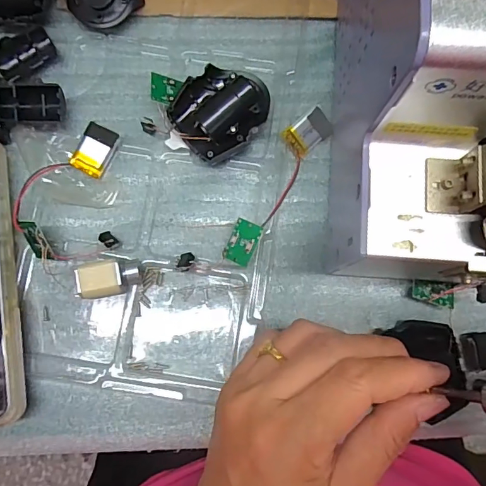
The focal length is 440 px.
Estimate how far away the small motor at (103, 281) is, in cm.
25.8
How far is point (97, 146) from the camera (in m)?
0.269
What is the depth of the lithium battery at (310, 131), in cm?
27.7
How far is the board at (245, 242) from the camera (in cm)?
26.2
